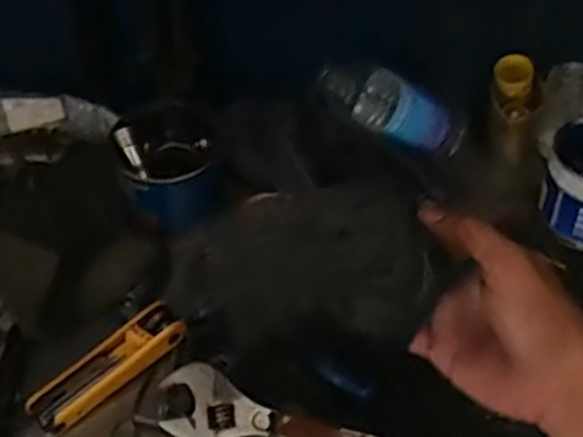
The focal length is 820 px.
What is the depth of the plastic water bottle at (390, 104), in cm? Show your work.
Edge pixels: (322, 70), (460, 145)
Actual size ≈ 15.8 cm
Size in pixels = sqrt((460 - 322)^2 + (145 - 70)^2) = 157 px
Distance from the camera = focal length * actual size / size in pixels = 820 * 15.8 / 157 = 82.5 cm
